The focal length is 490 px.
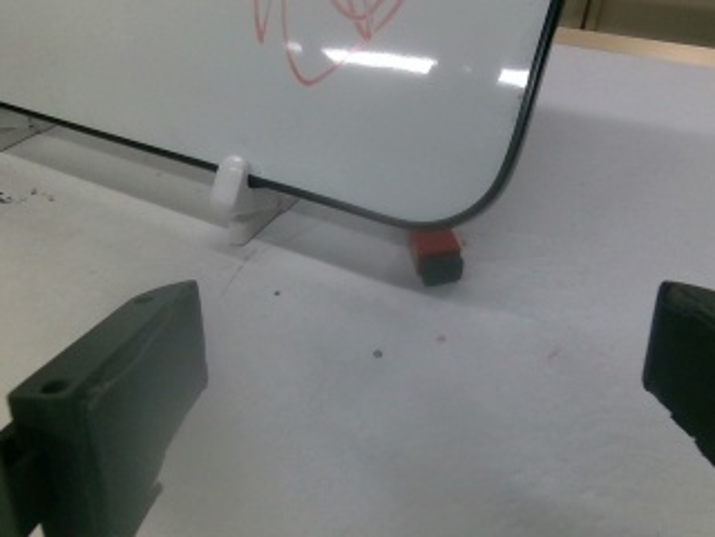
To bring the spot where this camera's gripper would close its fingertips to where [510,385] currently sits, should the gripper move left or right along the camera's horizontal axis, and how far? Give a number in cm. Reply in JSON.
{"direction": "right", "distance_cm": 3.3}

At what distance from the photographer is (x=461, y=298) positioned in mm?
173

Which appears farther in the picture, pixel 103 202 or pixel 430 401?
pixel 103 202

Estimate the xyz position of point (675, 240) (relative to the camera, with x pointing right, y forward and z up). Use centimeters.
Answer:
(12.9, 19.0, 1.1)

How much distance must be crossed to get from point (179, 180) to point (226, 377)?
0.117m

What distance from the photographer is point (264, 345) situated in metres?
0.162

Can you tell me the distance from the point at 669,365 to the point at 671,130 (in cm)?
21.8

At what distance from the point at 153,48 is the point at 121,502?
19.0 centimetres

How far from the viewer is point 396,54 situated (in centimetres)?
16.1

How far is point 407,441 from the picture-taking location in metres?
0.136

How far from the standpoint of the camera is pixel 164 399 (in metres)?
0.077

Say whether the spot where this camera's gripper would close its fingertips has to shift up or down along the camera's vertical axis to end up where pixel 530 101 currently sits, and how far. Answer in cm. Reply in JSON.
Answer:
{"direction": "up", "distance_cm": 6.0}

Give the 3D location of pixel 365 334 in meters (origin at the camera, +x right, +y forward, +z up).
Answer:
(0.003, 0.164, -0.022)

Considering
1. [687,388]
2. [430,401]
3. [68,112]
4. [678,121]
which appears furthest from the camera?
[678,121]

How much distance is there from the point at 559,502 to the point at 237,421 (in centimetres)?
9.1

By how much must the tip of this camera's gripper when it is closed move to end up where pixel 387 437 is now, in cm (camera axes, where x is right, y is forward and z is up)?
(-0.5, 2.5, -3.9)

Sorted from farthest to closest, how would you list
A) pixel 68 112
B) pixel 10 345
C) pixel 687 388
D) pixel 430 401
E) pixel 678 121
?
pixel 678 121, pixel 68 112, pixel 10 345, pixel 430 401, pixel 687 388

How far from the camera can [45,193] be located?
0.755ft

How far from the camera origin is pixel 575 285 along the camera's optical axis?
6.89 inches

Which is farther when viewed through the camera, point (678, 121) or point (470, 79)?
point (678, 121)

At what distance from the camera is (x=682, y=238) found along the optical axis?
191 mm

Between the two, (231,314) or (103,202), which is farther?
(103,202)

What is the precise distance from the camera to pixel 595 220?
7.91 inches

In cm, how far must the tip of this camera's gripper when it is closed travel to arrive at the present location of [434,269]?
6.5

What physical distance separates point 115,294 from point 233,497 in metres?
0.093

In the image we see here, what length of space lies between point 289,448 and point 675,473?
10.5 cm

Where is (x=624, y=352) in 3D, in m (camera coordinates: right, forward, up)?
(0.087, 0.154, -0.027)
